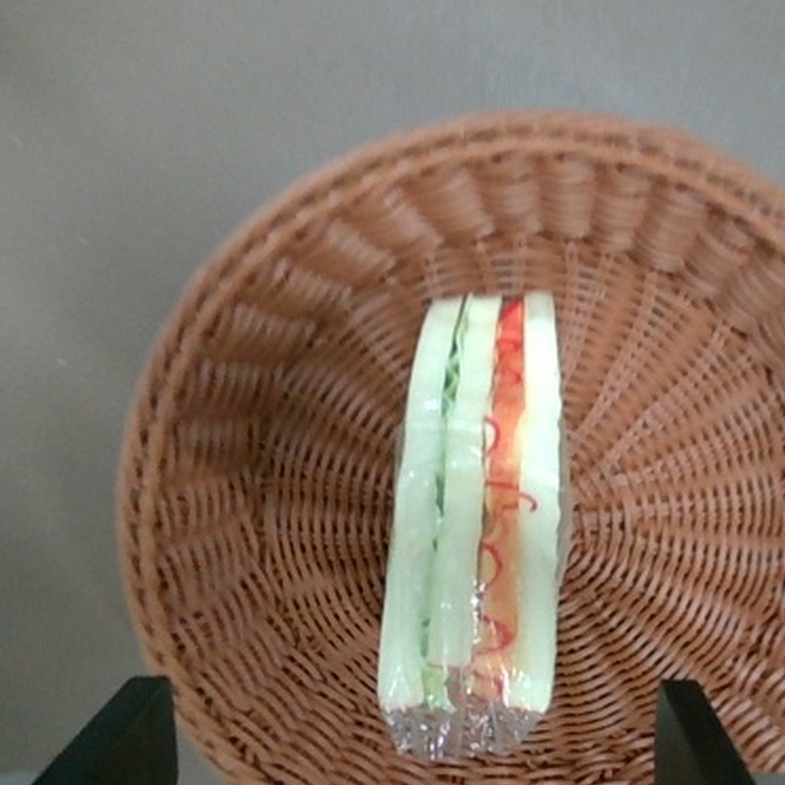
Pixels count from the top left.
Would a person facing the camera need to reach to their left to get the basket near 731,484?
yes
In a list sorted by decreasing x-coordinate, would an object exactly at the image centre come after or before the basket near 731,484?
after
